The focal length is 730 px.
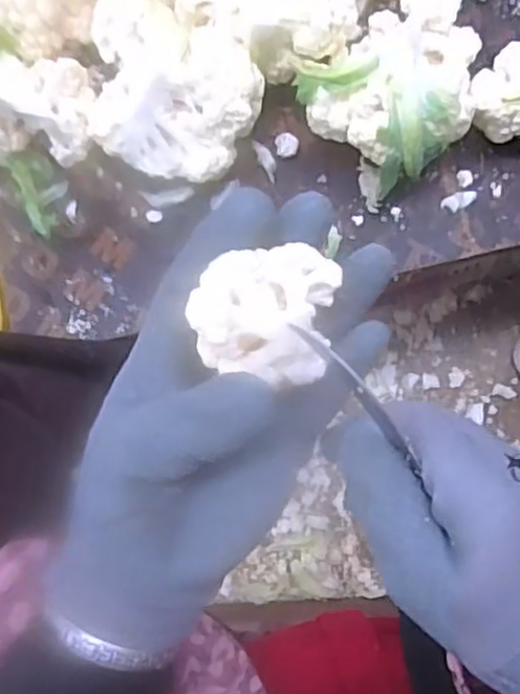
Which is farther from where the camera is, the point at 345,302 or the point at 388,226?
the point at 388,226

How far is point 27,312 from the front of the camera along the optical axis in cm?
66.4

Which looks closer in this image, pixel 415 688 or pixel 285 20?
pixel 415 688

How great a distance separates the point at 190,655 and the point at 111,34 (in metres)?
0.48

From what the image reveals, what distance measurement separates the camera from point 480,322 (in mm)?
938

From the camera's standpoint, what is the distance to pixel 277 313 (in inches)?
11.03

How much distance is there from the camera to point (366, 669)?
37.7 cm

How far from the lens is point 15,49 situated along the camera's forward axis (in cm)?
66.4

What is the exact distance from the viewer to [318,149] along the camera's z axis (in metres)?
0.68

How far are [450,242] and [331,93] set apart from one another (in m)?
0.16

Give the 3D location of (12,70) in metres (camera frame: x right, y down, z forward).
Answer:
(-0.197, -0.219, 0.640)

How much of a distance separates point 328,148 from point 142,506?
46.9 cm

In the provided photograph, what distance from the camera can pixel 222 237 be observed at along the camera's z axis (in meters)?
0.29

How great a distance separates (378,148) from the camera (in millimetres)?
600

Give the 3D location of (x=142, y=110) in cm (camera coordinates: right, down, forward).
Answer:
(-9.4, -19.0, 63.6)

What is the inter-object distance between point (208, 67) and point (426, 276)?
1.374 feet

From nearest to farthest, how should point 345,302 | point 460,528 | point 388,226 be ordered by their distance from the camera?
point 460,528 < point 345,302 < point 388,226

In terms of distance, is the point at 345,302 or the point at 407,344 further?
the point at 407,344

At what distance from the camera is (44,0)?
647 mm

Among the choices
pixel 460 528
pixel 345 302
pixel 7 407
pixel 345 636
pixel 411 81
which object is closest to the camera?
pixel 460 528

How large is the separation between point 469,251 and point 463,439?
409 millimetres

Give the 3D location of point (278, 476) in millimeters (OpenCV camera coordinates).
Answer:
(8, 55, 304)

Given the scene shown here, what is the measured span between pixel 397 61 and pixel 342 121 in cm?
6.3
